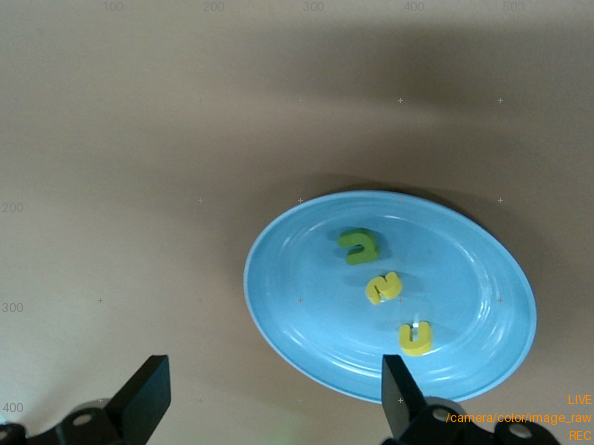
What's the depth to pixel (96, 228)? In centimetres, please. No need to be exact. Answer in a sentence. Pixel (96, 228) is at a depth of 32 cm.
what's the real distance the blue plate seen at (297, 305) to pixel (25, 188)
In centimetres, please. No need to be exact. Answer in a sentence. The estimated distance from pixel (25, 188) to the blue plate seen at (297, 305) is 27 cm.
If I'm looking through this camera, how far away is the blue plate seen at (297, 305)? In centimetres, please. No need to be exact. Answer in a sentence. In this image, the depth of the blue plate seen at (297, 305) is roughly 29 cm.
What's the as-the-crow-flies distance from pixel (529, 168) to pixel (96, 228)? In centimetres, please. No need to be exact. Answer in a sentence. The direct distance between pixel (529, 168) and pixel (96, 228) works out to 33 cm.
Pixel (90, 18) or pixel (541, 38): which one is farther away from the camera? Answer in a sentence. Ranking pixel (90, 18) and pixel (541, 38) by depth, the farther comes out as pixel (90, 18).
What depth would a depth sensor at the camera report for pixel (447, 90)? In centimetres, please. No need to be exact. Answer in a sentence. The z-distance from the camera to pixel (447, 90) is 18 cm.
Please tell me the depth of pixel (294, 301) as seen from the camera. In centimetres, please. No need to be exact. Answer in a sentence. The camera sees pixel (294, 301) at a depth of 28 cm.
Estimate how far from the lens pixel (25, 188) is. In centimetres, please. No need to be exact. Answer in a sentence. The image puts pixel (25, 188) at a depth of 32 cm.
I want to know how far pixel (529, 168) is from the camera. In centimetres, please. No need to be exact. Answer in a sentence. The depth at pixel (529, 168) is 19 cm.
